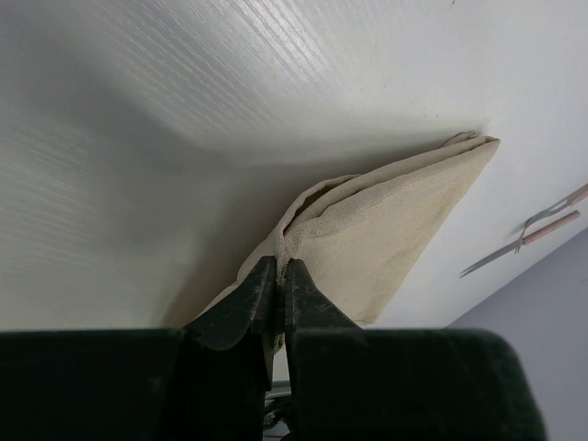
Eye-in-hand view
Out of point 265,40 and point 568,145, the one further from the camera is point 568,145.
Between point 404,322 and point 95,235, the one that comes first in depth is point 95,235.
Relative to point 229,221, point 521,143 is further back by ninety-seven millimetres.
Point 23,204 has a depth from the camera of one hundred thirty-six millimetres.
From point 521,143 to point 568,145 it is ninety-two millimetres.
